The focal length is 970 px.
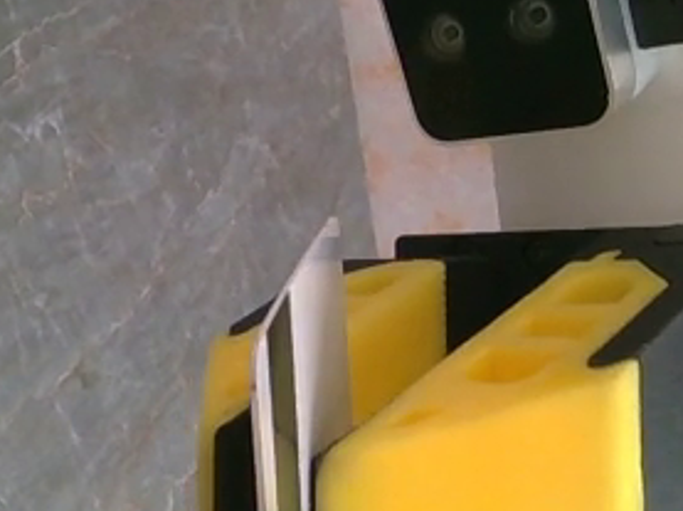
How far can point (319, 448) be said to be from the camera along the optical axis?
111 mm

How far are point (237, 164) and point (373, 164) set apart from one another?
9.00 inches

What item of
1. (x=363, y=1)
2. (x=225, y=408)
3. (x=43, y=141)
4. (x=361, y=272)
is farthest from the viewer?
(x=363, y=1)

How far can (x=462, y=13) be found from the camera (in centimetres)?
17.7

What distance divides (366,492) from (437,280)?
0.215 ft

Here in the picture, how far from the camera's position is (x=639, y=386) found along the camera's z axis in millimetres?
115

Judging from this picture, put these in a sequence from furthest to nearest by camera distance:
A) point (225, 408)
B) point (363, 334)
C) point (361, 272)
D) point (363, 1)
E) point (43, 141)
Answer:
point (363, 1), point (43, 141), point (361, 272), point (363, 334), point (225, 408)

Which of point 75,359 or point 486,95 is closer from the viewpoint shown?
point 486,95

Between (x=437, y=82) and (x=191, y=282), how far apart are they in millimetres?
296

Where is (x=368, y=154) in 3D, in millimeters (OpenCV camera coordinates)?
(19, -76, 733)

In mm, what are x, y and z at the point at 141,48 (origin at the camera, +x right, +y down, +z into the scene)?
(-93, -96, 441)

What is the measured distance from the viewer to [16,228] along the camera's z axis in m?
0.349

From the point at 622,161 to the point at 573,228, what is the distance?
0.051 feet

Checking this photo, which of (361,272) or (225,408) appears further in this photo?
(361,272)

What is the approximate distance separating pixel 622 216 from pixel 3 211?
0.780ft

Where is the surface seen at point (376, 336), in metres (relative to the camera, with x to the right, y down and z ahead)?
(0.005, 0.013, 0.153)

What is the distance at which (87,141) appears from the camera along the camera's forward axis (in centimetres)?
39.5

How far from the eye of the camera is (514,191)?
0.631 feet

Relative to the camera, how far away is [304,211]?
1.951ft

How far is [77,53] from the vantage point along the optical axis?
393mm

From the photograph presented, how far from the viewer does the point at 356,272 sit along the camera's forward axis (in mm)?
175

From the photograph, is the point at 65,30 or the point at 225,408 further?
the point at 65,30
